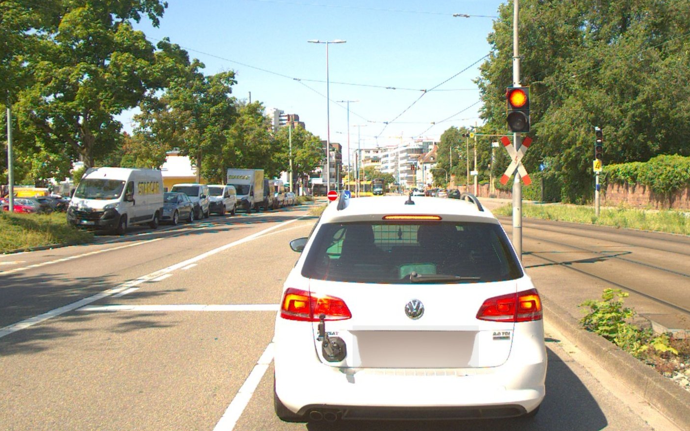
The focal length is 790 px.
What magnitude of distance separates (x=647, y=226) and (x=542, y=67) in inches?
1303

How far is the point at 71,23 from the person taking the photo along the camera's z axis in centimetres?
3249

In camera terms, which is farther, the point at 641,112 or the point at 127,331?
the point at 641,112

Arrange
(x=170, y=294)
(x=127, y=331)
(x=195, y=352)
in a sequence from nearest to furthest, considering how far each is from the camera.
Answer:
(x=195, y=352) → (x=127, y=331) → (x=170, y=294)

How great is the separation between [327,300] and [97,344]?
12.1 ft

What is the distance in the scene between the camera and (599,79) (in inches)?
2080

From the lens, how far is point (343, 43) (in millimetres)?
48656

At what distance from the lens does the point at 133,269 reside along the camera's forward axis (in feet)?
51.6

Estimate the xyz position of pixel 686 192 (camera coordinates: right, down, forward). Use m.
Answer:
(16.31, -1.05, 36.79)

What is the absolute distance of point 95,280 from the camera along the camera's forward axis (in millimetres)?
13950

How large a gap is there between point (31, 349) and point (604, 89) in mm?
49813

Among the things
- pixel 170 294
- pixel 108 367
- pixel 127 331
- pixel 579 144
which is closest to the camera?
pixel 108 367

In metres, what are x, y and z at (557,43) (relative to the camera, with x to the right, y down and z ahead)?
(15.44, -11.92, 56.22)

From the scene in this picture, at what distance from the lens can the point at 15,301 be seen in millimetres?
11305

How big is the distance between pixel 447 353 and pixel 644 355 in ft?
10.4

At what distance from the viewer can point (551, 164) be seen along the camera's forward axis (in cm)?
5949

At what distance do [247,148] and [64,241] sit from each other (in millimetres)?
40483

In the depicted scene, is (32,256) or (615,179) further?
(615,179)

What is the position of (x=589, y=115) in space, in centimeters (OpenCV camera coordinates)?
(1587, -616, 5017)

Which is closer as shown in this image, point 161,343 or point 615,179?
point 161,343

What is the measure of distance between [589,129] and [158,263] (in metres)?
39.9

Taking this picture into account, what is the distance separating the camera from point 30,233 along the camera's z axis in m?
23.6

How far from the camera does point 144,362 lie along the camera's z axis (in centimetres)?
710
